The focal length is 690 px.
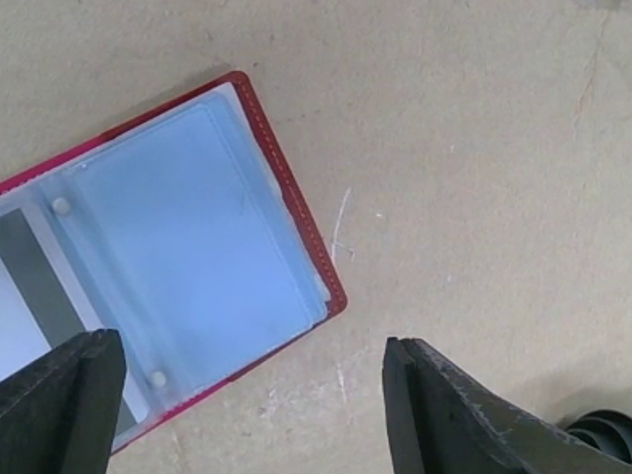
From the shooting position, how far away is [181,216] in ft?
0.808

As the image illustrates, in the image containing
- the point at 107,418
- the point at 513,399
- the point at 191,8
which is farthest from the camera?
the point at 513,399

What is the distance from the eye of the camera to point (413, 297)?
301 mm

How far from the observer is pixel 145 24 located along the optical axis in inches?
9.66

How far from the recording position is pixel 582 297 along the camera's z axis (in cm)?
34.3

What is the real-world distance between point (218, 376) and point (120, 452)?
0.149 ft

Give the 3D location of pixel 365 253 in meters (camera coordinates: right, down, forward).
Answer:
(0.020, 0.007, 0.290)

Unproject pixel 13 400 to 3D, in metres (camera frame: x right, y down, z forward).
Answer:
(-0.044, 0.024, 0.098)

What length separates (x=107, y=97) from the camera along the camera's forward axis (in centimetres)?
24.2

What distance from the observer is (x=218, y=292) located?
0.255m

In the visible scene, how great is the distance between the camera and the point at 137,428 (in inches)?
9.59

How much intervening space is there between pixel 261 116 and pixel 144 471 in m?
0.141

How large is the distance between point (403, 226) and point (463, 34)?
8.7cm

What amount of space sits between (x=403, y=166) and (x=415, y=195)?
0.014 m

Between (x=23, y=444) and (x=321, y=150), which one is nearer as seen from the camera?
(x=23, y=444)

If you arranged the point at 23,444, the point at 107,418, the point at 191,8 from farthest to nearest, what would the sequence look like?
the point at 191,8, the point at 107,418, the point at 23,444

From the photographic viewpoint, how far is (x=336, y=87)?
0.279m

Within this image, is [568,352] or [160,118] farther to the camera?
[568,352]

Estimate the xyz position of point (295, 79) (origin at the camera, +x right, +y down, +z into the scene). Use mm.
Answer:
(-8, -61, 271)

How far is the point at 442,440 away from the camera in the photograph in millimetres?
99

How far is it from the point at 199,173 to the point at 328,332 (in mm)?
87

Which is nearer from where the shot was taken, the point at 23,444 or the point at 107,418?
the point at 23,444

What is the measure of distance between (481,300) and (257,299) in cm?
11.2
